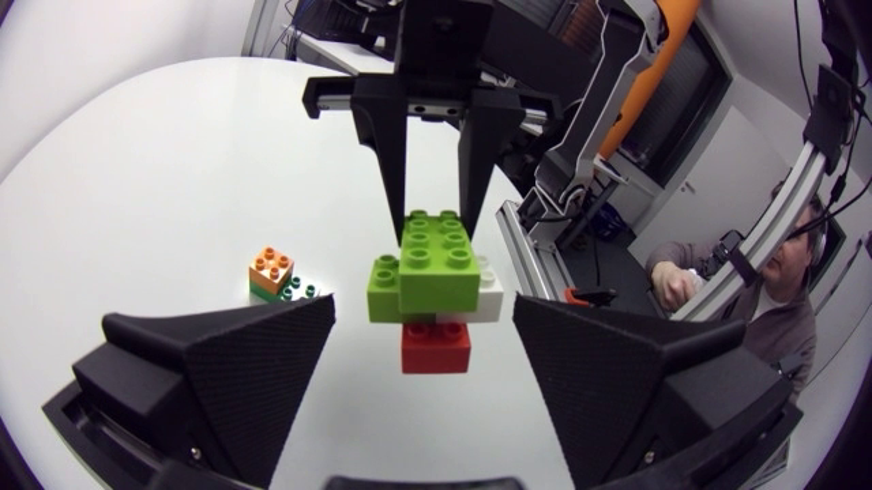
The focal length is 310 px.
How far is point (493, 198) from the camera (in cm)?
61.7
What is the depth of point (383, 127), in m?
0.153
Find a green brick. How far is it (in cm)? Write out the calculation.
Location: (440, 274)
Edges: (399, 262), (476, 262)
Apparent size = 476 − 399 = 77 px
True size ≈ 2.9 cm
Distance = focal length × true size ÷ apparent size = 310 × 2.9 ÷ 77 = 11.7 cm
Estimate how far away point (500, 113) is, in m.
0.156
